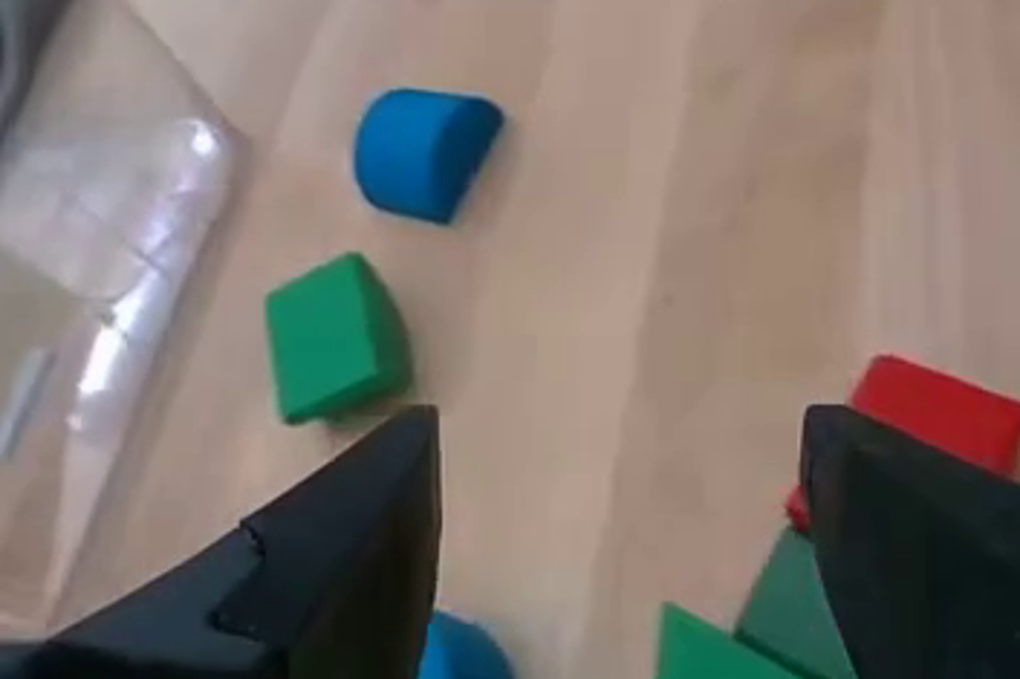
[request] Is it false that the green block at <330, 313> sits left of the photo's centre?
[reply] no
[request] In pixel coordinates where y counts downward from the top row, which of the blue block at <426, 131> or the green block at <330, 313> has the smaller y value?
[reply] the blue block
